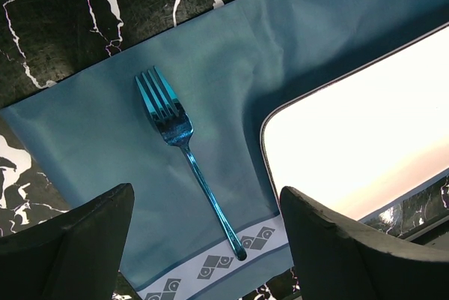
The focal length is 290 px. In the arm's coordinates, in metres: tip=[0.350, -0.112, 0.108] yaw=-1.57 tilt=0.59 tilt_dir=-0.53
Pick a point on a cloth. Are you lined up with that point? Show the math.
Cloth: at (236, 61)
Spot straight below the gripper: (173, 143)
Offset right in the picture ≈ 0.054 m
Offset up in the picture ≈ 0.058 m
Picture right, in the arm's axes = (cos(yaw), sin(yaw)) = (cos(-1.57), sin(-1.57)) = (0.001, -1.000)
Picture up, in the arm's axes = (-sin(yaw), cos(yaw)) = (1.000, 0.001)
Move = offset right × picture right + offset up × picture up = 0.054 × (0.001, -1.000) + 0.058 × (1.000, 0.001) = (0.058, -0.054) m
Target = tip + move = (0.350, -0.112) + (0.058, -0.054) = (0.408, -0.166) m
Length of the move = √(0.058² + (-0.054)²) = 0.079 m
Lined up (within 0.02 m)? 0.079 ≥ 0.02, so no
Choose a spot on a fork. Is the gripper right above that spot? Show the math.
Fork: at (168, 115)
Spot straight below the gripper: (173, 143)
Offset right in the picture ≈ -0.003 m
Offset up in the picture ≈ 0.022 m
Picture right, in the arm's axes = (cos(yaw), sin(yaw)) = (cos(-1.57), sin(-1.57)) = (0.001, -1.000)
Picture up, in the arm's axes = (-sin(yaw), cos(yaw)) = (1.000, 0.001)
Move = offset right × picture right + offset up × picture up = -0.003 × (0.001, -1.000) + 0.022 × (1.000, 0.001) = (0.022, 0.003) m
Target = tip + move = (0.350, -0.112) + (0.022, 0.003) = (0.372, -0.109) m
Length of the move = √(0.022² + 0.003²) = 0.022 m
Lined up (within 0.02 m)? 0.022 ≥ 0.02, so no
